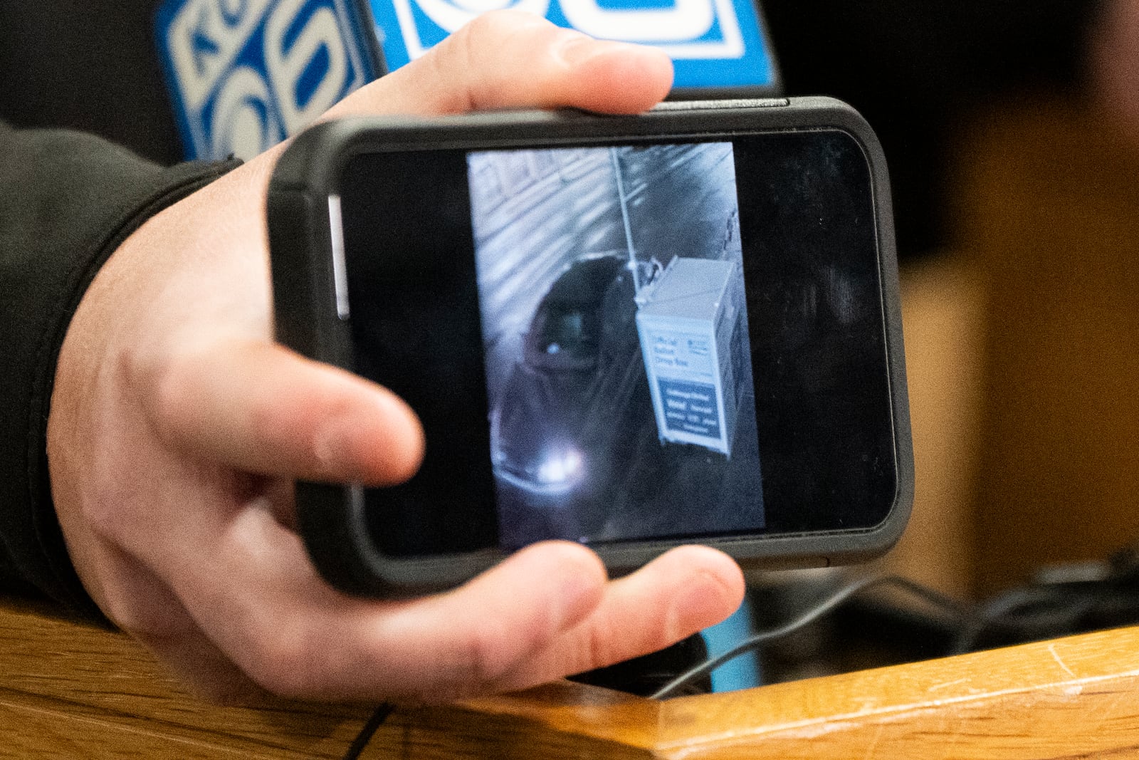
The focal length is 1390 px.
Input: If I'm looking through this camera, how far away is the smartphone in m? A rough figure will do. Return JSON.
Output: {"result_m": 0.35}
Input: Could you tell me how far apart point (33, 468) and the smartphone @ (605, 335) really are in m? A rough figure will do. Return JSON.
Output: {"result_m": 0.15}
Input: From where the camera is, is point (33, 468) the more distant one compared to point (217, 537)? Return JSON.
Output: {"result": true}
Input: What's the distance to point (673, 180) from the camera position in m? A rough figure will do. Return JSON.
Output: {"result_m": 0.36}
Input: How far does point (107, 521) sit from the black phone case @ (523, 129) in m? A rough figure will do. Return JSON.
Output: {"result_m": 0.14}
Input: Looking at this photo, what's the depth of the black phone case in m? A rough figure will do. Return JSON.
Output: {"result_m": 0.34}
